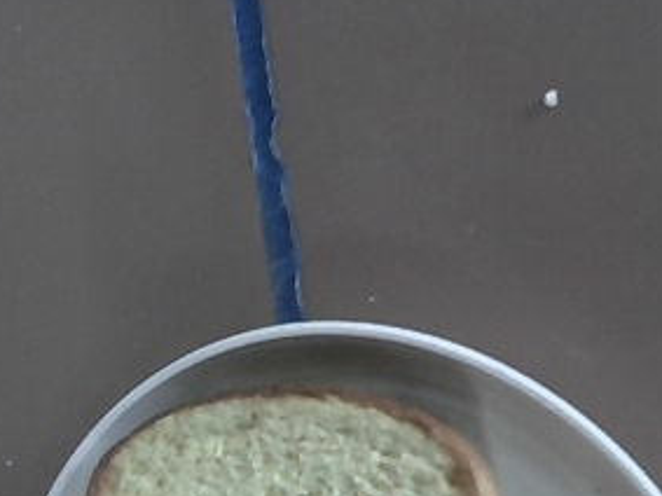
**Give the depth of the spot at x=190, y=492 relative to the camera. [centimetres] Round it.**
About 26 centimetres.

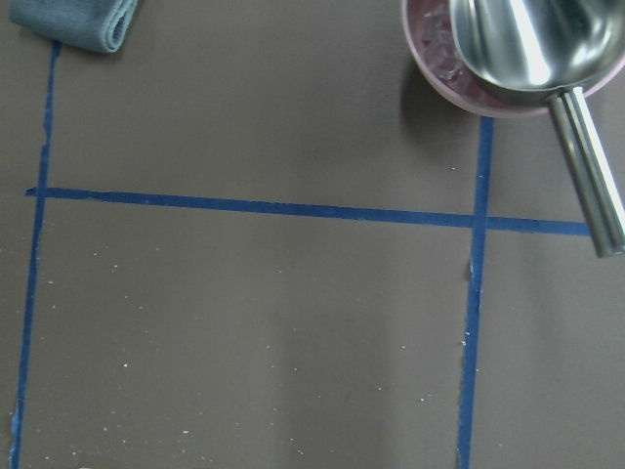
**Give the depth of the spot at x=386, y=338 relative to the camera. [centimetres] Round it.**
About 35 centimetres.

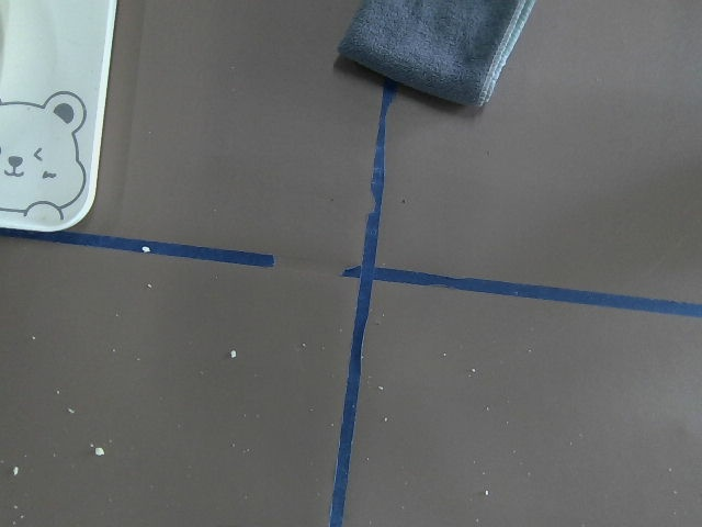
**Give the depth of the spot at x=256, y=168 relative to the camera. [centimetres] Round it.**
About 39 centimetres.

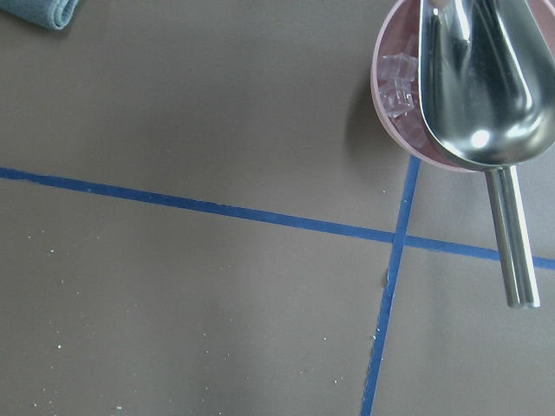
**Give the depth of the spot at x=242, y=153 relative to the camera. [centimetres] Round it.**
About 36 centimetres.

